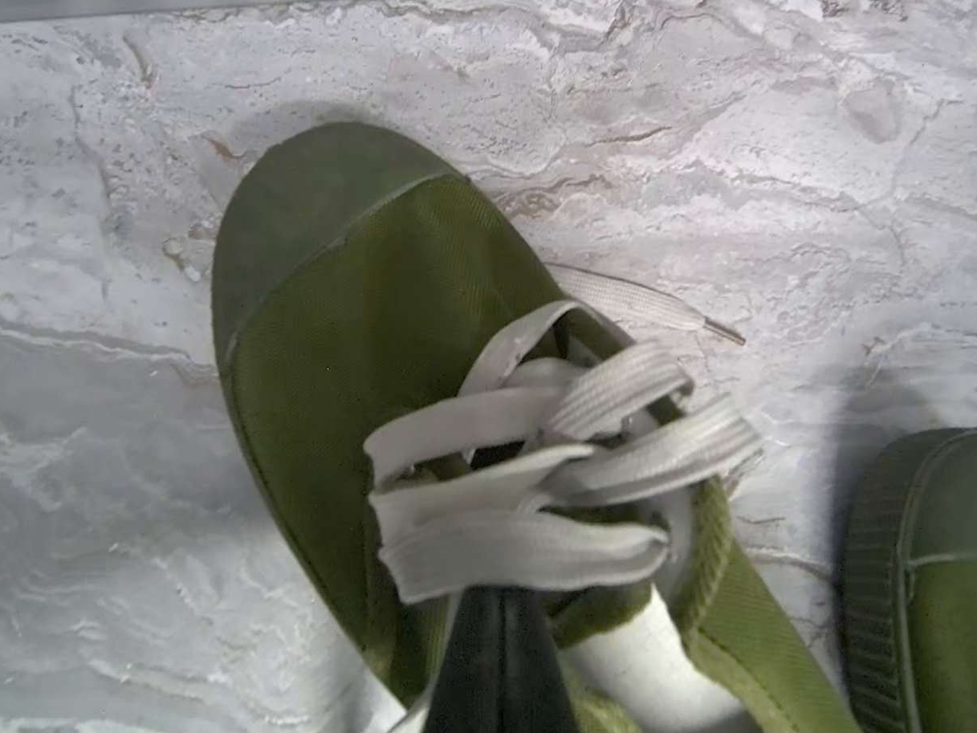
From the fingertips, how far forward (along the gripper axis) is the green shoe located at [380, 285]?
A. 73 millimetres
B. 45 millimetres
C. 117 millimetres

A

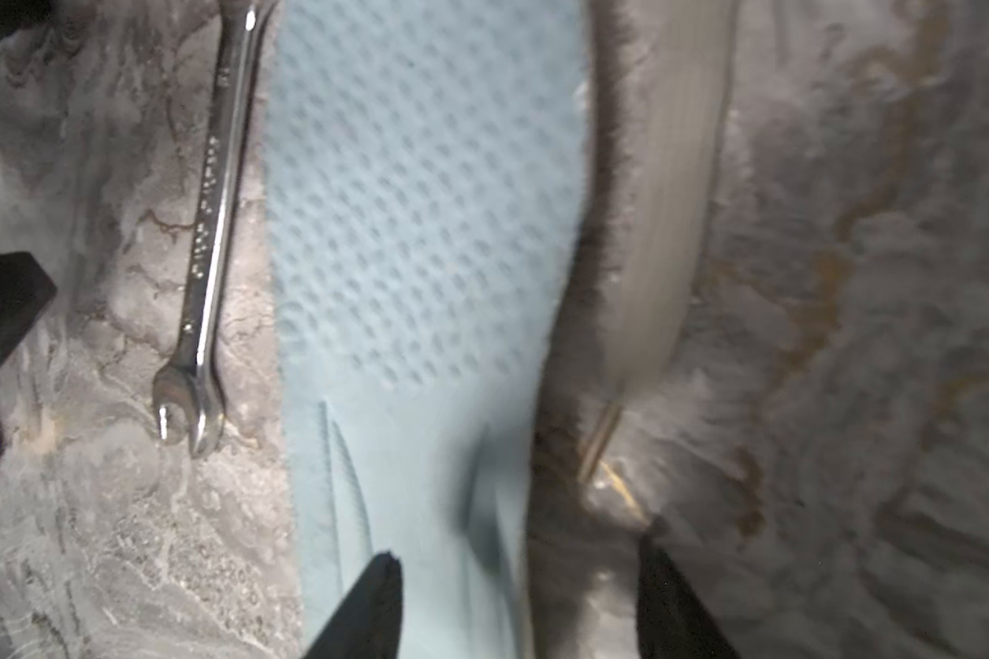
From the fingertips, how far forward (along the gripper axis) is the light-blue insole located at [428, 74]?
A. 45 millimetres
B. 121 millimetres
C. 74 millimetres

A

